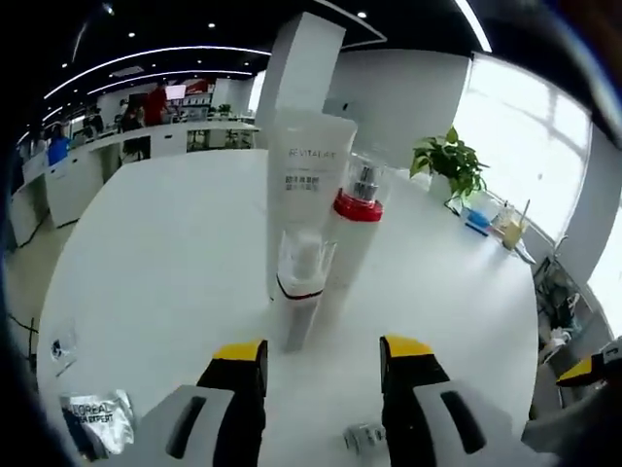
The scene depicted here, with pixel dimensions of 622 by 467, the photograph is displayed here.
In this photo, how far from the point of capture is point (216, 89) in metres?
3.816

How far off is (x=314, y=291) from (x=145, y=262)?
24.0cm

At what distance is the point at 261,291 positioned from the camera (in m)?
0.223

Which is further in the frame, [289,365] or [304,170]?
[289,365]

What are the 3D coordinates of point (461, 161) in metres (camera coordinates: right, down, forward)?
(0.616, -0.376, 0.690)

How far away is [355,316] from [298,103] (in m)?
2.631

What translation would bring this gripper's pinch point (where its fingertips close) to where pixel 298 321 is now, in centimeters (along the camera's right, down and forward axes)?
(-1.4, 0.6, 2.3)

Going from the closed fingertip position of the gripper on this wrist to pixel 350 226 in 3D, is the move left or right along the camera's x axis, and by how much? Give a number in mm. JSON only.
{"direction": "right", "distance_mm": 24}

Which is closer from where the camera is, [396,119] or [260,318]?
[260,318]

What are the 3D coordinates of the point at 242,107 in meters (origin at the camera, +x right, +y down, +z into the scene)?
(-2.143, -3.808, 4.386)

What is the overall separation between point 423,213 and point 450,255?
0.762ft

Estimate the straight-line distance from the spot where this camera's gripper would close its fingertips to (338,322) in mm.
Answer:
95

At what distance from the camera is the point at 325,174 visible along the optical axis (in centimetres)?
12.6

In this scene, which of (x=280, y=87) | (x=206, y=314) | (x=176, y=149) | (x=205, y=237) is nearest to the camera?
(x=206, y=314)

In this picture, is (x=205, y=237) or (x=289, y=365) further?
(x=205, y=237)

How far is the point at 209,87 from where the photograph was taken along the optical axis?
364.5cm

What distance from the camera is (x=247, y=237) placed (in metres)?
0.296

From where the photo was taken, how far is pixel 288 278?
12.6cm

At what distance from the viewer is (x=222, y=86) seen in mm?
3827

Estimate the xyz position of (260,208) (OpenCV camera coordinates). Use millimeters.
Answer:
(-115, -73, 379)

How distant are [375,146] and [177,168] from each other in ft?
8.417

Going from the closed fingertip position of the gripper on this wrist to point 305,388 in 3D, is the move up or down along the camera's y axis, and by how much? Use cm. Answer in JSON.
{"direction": "down", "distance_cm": 7.0}

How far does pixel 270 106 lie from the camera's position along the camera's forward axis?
2.022 meters

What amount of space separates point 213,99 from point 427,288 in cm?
633.2

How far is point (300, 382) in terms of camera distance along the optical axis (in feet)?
0.486

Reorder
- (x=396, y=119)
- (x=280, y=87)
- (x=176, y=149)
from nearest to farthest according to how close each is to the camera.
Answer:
(x=176, y=149) → (x=280, y=87) → (x=396, y=119)

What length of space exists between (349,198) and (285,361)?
148 mm
